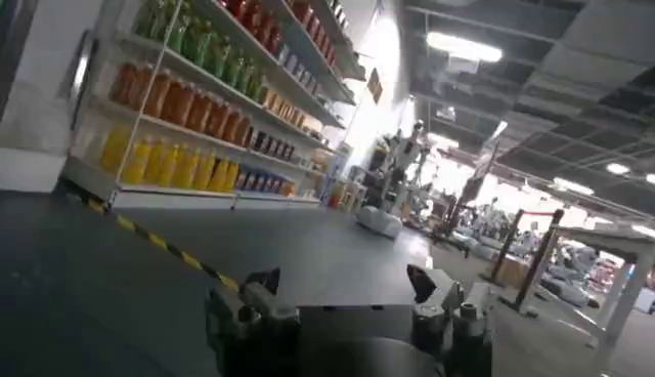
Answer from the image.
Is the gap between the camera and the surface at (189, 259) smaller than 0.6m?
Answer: No.
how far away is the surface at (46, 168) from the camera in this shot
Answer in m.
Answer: 1.31m.
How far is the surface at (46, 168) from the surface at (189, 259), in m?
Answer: 0.68m.
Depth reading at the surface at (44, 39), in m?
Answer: 1.28m.
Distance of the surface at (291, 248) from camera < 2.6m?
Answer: Yes.
